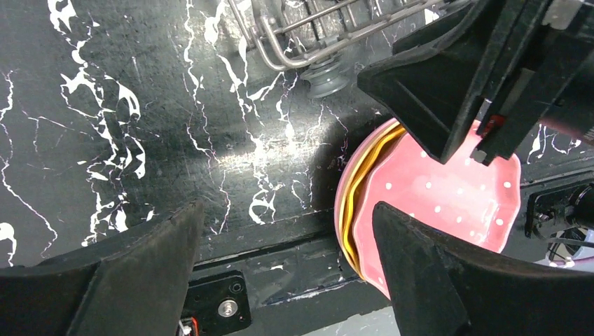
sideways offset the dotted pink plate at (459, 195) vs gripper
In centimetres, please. 17.7 centimetres to the right
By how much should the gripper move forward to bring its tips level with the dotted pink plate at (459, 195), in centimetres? around 9.9 centimetres
